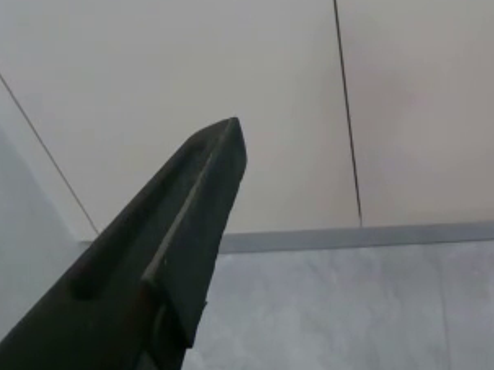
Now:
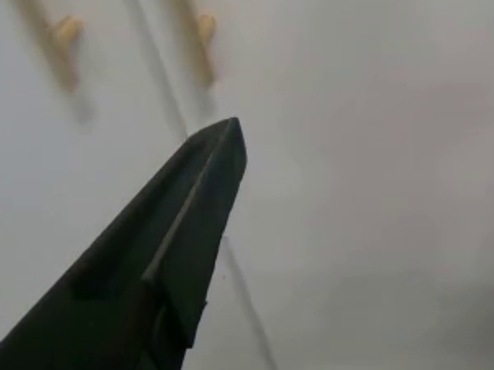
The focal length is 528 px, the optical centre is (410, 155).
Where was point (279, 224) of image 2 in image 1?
[390, 53]
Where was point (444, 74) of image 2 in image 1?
out of view
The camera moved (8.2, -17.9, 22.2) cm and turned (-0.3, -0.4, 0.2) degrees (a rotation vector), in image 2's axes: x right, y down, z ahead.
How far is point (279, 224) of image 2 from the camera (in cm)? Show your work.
Same point in image 1: (390, 53)
Lens distortion: small
Without the rotation = (390, 53) rotated by (0.3, 0.4, -0.2) degrees = (393, 50)
Parallax in y = 50 - 224 = -174 px
Pixels from centre = 50 - 155 = -105 px
Depth = (focal length · move down - pixels from centre · move ahead) / parallax = (528 · (-17.9) - (-105) · 22.2) / (-174) = (-9451.2 - (-2331)) / (-174) = -7120.2 / (-174) = 40.9 cm
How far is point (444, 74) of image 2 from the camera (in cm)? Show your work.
Same point in image 1: out of view, so can't triangulate
Depth by eye ≈ 32.5 cm
